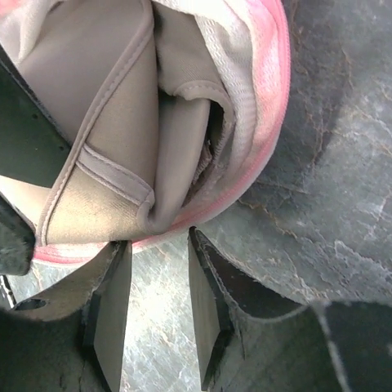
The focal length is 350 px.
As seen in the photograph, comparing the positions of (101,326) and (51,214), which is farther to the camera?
(51,214)

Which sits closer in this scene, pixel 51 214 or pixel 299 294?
pixel 51 214

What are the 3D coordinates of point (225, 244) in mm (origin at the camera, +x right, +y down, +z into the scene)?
(13, 22, 165)

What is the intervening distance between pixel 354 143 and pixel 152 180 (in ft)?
0.24

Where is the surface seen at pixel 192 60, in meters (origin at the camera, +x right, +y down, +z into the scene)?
(-0.001, -0.046, 0.121)

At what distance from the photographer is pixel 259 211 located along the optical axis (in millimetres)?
154

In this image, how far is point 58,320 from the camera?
0.05 m

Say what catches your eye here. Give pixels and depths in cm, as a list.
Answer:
- pink zip (278, 91): 11.6 cm

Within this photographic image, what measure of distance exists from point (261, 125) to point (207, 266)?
0.05 m

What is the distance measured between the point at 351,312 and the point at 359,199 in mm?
105

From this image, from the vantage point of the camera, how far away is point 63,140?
0.384ft

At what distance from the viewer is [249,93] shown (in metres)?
0.12

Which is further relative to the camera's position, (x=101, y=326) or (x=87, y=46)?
(x=87, y=46)

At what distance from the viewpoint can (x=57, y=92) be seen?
0.423 feet

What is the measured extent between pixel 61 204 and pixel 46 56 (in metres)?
0.07

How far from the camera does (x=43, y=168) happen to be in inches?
4.79

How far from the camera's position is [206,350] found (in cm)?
8.7

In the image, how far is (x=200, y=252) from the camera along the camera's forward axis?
0.376ft
